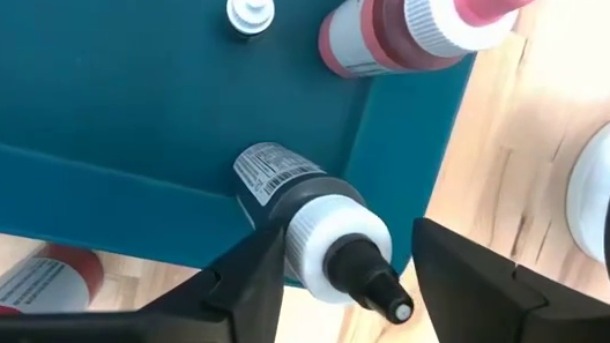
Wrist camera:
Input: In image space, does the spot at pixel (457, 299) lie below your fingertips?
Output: Yes.
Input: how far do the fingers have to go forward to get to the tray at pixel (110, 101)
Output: 7.5cm.
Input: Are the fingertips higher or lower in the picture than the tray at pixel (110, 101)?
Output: Lower.
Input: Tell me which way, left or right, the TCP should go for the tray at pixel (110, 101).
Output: Left.
